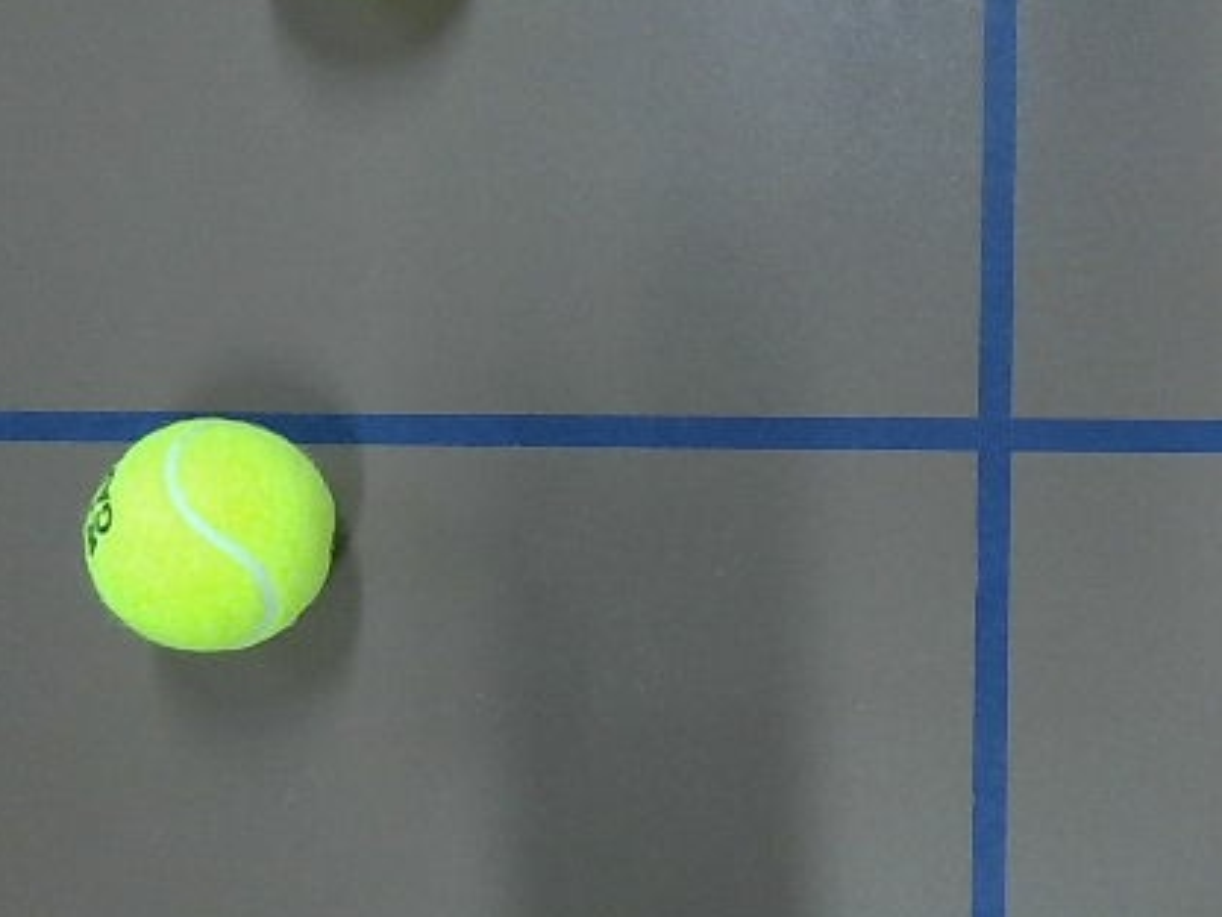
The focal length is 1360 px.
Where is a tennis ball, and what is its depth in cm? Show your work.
Position in the image: (210, 527)
Opposite edges: (210, 418), (210, 651)
Size in the image = 651 - 418 = 233 px
True size ≈ 6.6 cm
Distance = focal length * true size / size in the image = 1360 * 6.6 / 233 = 38.5 cm
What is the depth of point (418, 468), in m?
0.428
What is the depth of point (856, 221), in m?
0.421
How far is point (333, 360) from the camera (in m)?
0.434
